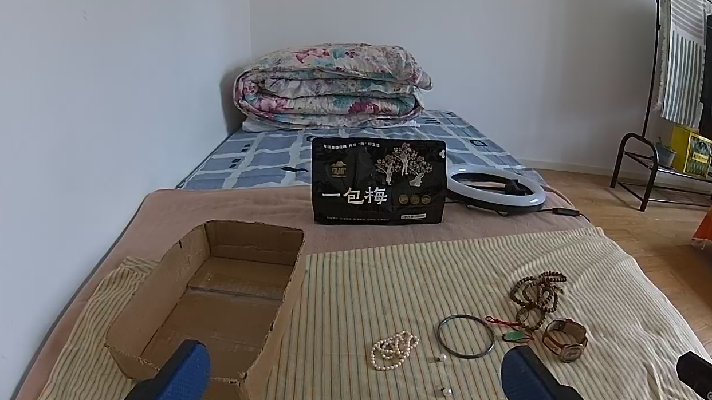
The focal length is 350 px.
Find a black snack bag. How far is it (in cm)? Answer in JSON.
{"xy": [378, 182], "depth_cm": 60.3}
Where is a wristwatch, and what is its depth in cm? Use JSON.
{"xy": [566, 341], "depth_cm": 37.6}
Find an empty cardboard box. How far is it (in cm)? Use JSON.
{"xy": [213, 308], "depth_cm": 42.3}
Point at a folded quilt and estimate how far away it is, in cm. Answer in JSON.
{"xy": [331, 82], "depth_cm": 121.4}
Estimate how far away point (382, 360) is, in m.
0.367
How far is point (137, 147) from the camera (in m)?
0.646
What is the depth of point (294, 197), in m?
0.719
